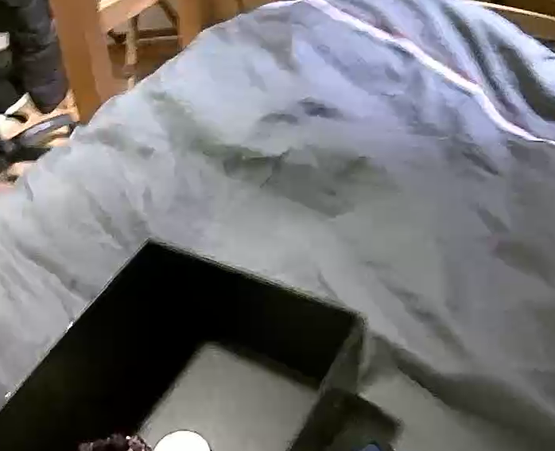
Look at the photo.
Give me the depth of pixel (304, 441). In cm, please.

It's about 17.4 cm away.

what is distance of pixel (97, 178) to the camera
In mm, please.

305 mm.

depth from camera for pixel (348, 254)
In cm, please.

Looks like 28.2 cm.

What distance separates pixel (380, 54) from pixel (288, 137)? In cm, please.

Around 14.0 cm, point to point.

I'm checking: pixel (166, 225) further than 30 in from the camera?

no

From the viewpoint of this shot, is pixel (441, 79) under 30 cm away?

no

